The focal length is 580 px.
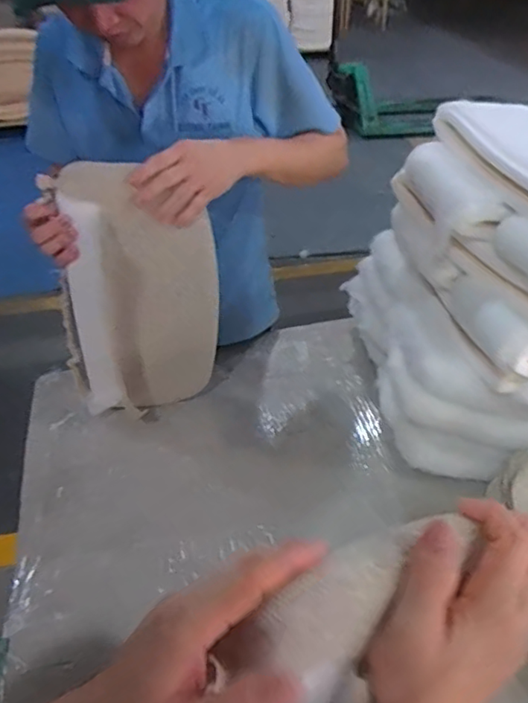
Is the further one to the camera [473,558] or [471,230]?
[471,230]

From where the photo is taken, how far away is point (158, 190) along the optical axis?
0.787 m

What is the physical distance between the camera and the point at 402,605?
0.335m

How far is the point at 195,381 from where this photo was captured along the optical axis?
3.412ft

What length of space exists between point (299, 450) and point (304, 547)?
64.4cm

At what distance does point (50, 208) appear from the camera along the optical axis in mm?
784

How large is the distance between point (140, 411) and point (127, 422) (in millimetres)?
30

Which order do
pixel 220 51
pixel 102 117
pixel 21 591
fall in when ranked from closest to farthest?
pixel 21 591 < pixel 220 51 < pixel 102 117

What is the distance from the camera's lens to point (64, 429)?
3.296ft

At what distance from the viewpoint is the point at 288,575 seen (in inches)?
13.14

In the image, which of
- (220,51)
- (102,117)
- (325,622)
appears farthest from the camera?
(102,117)

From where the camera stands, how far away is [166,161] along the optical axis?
77.9 centimetres

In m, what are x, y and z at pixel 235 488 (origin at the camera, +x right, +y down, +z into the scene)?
(-0.045, 0.219, 0.931)

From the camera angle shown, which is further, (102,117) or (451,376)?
(102,117)

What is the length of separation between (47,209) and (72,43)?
0.998 ft

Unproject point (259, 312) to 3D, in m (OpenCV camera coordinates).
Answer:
(-0.009, -0.078, 1.175)

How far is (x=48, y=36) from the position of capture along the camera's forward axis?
88.9 centimetres

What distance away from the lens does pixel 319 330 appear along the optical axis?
1.241m

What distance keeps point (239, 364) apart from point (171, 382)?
186 millimetres

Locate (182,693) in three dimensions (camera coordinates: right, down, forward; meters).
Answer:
(-0.041, 0.175, 0.298)

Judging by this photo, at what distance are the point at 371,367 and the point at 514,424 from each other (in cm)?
35.3

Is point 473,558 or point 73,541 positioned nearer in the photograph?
point 473,558

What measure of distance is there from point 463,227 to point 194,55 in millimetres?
463
